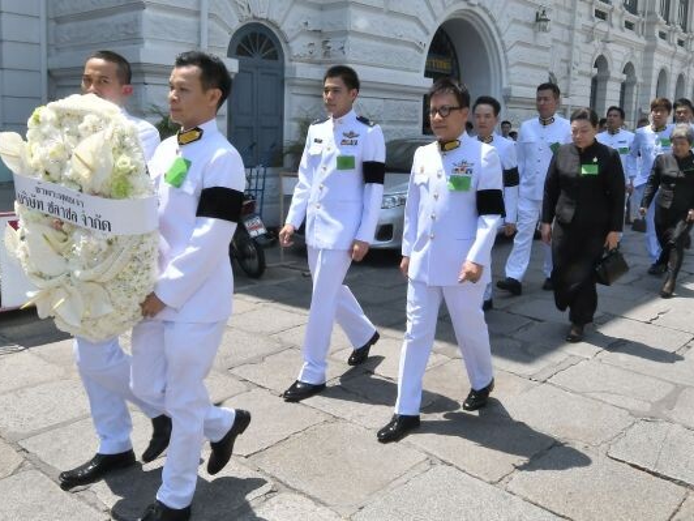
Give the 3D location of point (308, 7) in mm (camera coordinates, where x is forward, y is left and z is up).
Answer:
(11080, 588, 3871)

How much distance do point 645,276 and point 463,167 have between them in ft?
17.5

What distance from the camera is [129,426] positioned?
3.38 metres

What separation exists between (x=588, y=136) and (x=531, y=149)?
1904 millimetres

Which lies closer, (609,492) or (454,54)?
(609,492)

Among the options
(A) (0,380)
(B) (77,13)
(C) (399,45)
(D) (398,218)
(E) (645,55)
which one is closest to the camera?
(A) (0,380)

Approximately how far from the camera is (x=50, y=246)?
2.81 m

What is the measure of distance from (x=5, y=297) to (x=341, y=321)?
280 centimetres

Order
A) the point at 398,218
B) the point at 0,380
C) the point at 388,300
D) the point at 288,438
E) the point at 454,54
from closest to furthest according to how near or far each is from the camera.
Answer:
the point at 288,438, the point at 0,380, the point at 388,300, the point at 398,218, the point at 454,54

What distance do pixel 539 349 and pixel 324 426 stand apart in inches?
86.1

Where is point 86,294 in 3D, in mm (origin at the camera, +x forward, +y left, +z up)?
(2784, 996, -130)

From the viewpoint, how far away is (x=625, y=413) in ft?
13.9

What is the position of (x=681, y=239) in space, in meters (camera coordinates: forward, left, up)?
(7.55, -3.52, 0.22)

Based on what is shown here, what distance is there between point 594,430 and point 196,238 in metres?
2.51

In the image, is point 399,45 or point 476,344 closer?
point 476,344

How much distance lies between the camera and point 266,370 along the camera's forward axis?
4.86 metres

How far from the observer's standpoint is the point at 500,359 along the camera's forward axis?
5.17m

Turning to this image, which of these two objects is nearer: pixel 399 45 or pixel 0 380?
pixel 0 380

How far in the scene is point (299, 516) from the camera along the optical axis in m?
3.05

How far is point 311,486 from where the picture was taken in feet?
10.8

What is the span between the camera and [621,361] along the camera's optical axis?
17.2 ft

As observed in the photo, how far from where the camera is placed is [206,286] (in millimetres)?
2852

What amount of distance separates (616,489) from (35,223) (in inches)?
109
